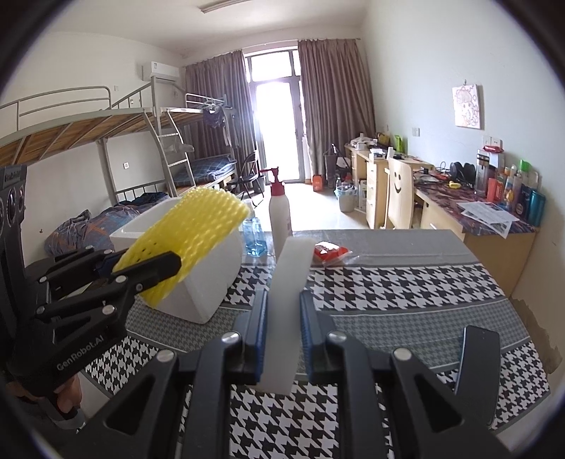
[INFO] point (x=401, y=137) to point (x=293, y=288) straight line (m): 2.77
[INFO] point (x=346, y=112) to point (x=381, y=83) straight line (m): 0.88
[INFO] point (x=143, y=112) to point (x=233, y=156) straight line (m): 2.22
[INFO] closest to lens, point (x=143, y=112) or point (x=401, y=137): point (x=143, y=112)
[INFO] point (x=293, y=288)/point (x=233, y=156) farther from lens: point (x=233, y=156)
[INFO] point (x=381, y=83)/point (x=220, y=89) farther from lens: point (x=220, y=89)
